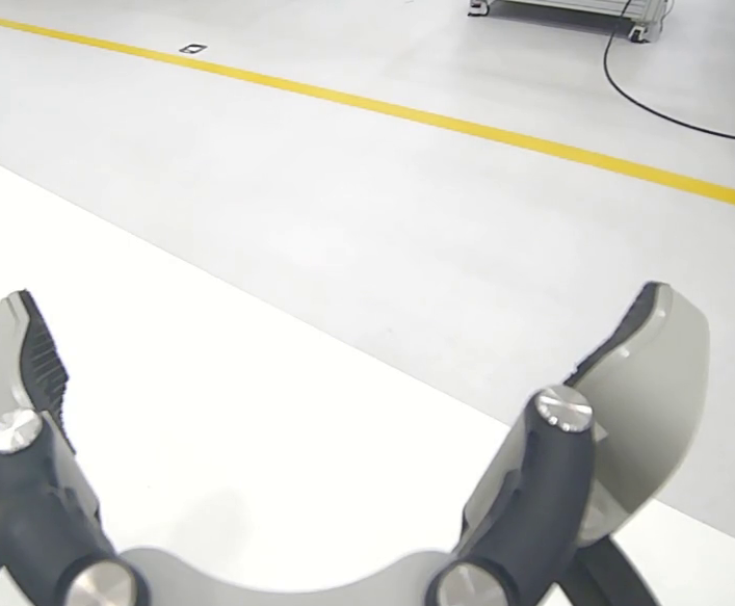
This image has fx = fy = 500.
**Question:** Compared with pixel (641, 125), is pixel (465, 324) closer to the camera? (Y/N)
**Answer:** Y.

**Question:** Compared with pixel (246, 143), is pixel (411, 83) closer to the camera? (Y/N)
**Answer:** N.

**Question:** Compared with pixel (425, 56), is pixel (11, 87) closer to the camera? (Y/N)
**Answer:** Y.

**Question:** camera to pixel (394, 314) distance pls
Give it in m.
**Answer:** 1.26

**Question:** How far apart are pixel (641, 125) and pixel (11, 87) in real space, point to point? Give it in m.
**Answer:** 2.58

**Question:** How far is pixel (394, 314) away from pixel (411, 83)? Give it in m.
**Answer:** 1.28

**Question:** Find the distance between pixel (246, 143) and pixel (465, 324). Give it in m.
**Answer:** 1.05

